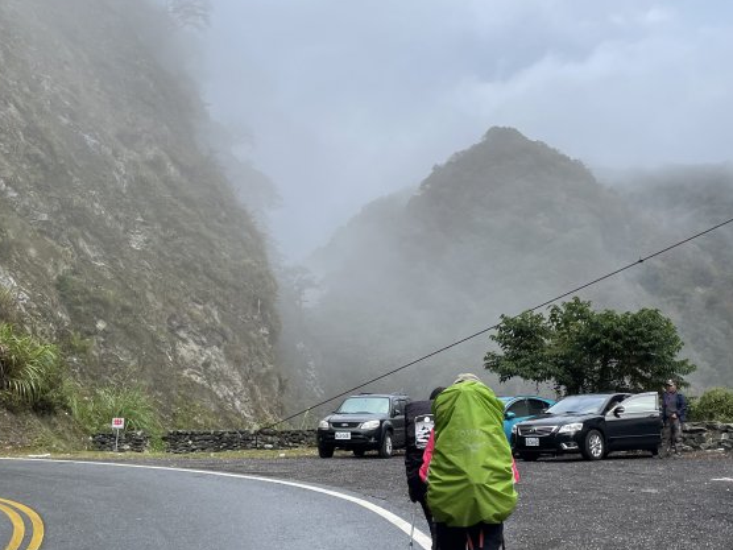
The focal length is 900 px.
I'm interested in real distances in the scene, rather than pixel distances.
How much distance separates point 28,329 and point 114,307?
22.3ft

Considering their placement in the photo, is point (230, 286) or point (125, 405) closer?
point (125, 405)

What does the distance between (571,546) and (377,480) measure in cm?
653

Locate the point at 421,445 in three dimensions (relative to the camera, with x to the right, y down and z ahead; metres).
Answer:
(0.37, 1.15, 6.03)

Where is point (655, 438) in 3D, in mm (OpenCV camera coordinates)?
(6541, 3699, 20014)

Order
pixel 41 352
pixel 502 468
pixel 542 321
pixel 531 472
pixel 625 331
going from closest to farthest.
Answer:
pixel 502 468
pixel 531 472
pixel 41 352
pixel 625 331
pixel 542 321

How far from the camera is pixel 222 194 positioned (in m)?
63.1

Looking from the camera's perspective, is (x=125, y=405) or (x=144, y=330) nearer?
(x=125, y=405)

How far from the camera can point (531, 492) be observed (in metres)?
12.8

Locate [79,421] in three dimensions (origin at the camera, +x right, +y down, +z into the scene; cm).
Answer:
(-878, 451, 2764)

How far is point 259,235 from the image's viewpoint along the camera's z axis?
66407 millimetres

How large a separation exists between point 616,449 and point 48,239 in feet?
92.1

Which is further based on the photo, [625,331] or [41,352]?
[625,331]

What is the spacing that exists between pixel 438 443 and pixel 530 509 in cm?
627

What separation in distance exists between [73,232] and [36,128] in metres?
6.63

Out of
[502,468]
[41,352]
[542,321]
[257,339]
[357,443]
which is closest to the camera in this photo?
[502,468]

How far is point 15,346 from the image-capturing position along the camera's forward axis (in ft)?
84.0

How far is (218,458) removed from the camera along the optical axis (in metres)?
21.5

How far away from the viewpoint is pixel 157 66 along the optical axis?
218 ft

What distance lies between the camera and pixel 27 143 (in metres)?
43.6

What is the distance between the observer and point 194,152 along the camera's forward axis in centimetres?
6416

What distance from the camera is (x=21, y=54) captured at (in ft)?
161

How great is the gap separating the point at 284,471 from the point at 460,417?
39.1ft
